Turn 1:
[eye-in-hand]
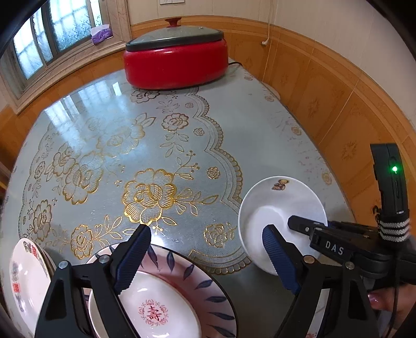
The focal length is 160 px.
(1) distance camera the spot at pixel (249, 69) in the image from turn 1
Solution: 45.0 inches
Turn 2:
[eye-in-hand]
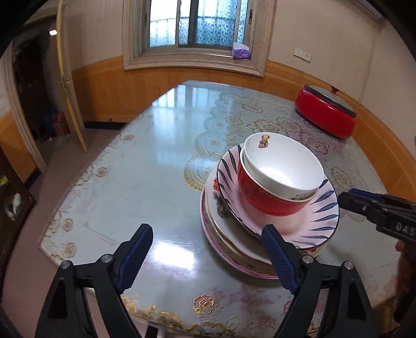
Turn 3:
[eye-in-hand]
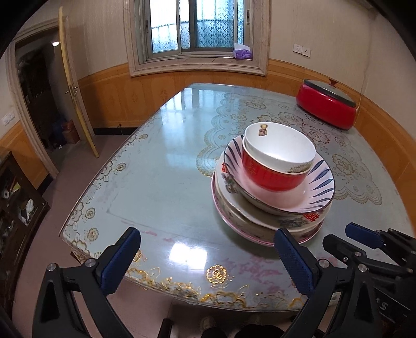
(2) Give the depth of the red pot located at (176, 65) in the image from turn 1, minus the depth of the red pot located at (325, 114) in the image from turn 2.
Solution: -6.9 inches
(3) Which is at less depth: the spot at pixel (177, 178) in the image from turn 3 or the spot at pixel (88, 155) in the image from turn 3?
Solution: the spot at pixel (177, 178) in the image from turn 3
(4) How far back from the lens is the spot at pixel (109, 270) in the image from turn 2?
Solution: 2.4 inches
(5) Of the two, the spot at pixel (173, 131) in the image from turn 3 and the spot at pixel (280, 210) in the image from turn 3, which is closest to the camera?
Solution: the spot at pixel (280, 210) in the image from turn 3
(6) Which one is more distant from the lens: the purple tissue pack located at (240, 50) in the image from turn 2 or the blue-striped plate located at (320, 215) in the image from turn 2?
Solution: the purple tissue pack
